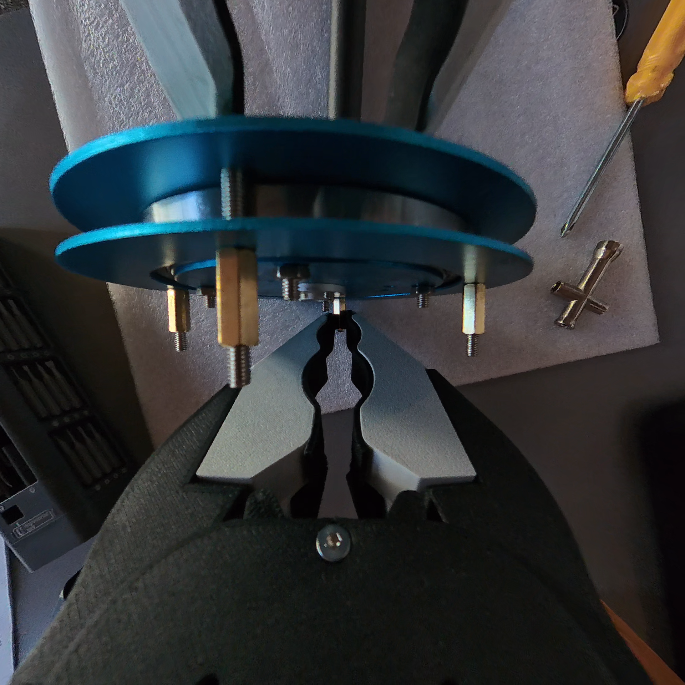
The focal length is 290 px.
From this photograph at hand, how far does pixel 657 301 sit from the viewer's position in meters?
0.16

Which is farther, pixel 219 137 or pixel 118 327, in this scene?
pixel 118 327

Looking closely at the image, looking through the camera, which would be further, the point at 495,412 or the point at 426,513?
the point at 495,412

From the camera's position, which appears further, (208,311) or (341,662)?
(208,311)

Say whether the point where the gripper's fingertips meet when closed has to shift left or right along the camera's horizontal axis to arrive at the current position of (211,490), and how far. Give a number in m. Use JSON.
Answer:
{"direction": "left", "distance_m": 0.028}

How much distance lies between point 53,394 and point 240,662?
16.7 cm

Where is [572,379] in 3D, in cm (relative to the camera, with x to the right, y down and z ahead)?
(12.8, 2.1, 15.9)

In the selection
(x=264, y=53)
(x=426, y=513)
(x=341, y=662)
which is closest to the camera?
(x=341, y=662)

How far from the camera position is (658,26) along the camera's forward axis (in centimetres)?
13.8

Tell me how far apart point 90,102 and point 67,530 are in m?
0.21

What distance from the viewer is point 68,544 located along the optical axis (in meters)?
0.13

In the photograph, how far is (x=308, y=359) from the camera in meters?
0.10

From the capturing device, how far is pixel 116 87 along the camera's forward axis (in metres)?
0.15

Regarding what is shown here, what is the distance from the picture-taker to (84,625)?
44 mm

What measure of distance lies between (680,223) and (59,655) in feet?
0.89

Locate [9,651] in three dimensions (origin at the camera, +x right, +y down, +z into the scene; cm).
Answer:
(-19.9, 18.5, 17.2)

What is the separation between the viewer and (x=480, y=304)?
0.09m

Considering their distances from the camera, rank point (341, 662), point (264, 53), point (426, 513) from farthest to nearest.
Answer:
point (264, 53) → point (426, 513) → point (341, 662)

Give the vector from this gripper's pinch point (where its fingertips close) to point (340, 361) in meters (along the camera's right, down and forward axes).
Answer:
(0.000, 0.025, 0.005)

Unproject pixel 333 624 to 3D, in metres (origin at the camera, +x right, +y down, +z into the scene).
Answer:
(-0.001, 0.041, 0.041)

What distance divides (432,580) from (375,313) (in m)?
0.12

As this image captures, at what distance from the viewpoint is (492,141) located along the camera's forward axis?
148 millimetres

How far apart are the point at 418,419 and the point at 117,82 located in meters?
0.21

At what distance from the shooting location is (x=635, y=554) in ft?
0.55

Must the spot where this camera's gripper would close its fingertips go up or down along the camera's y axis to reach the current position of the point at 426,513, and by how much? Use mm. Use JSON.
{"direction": "down", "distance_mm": 49}

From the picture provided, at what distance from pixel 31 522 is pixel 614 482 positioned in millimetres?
292

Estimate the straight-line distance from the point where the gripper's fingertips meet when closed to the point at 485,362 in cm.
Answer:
8.3
